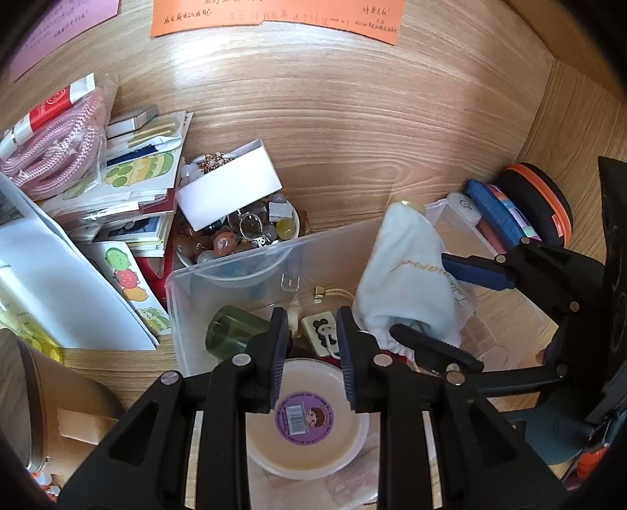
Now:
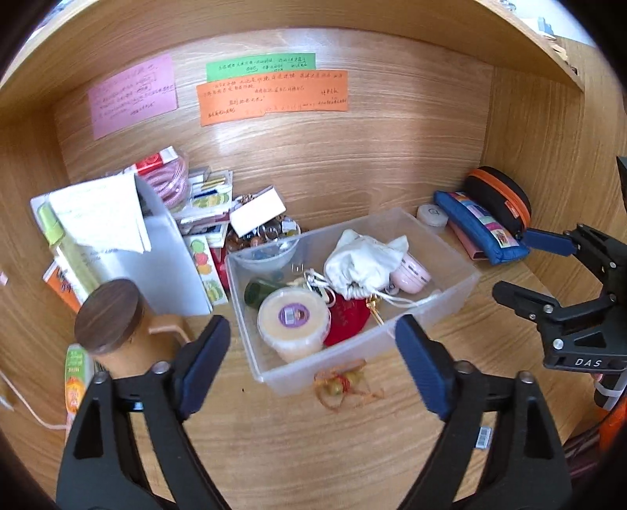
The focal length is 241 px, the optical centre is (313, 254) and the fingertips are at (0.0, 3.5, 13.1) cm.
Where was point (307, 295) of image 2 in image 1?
[328, 375]
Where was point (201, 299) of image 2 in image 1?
[138, 332]
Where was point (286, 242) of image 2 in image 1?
[278, 249]
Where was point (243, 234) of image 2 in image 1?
[202, 226]
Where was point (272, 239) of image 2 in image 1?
[252, 238]
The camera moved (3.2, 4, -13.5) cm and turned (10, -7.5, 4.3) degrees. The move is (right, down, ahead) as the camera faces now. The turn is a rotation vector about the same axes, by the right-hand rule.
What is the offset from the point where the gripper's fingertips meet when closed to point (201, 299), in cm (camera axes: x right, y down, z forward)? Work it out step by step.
Match in image 1: (138, 332)
Lens distortion: too large to triangulate
Depth by eye ≈ 28.5 cm
Right of the camera ≈ -14.5 cm
Down from the camera ≈ 5.9 cm
From the fingertips = (right, down, depth) − fingertips = (-14.5, 5.9, 28.5) − (0.0, 3.5, 13.1) = (-14.5, 2.4, 15.4) cm
If I closed now, would that point be between the fingertips? no
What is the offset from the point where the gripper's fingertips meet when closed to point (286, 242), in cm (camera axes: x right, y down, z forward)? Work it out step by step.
Match in image 1: (278, 249)
Lens distortion: small
Corrected for the turn = (278, 249) rotated by (-10, 7.5, -4.3) degrees = (311, 293)
Shift in y = 293 − 242 = 51 px
Pixels from centre = 293 − 254 = 39 px
Depth = (focal length × move down − pixels from centre × move ahead) / shift = (241 × 4 − 39 × (-13.5)) / 51 = (964 − (-526.5)) / 51 = 1490.5 / 51 = 29.2 cm
Right of the camera = (x − centre x) × depth / focal length = (286 − 313) × 29.2 / 241 = -3.3 cm
Down from the camera = (y − centre y) × depth / focal length = (242 − 254) × 29.2 / 241 = -1.5 cm
From the fingertips = (right, down, depth) − fingertips = (-3.3, -1.5, 29.2) − (0.0, 3.5, 13.1) = (-3.3, -5.0, 16.1) cm
If I closed now, would that point be between the fingertips? no
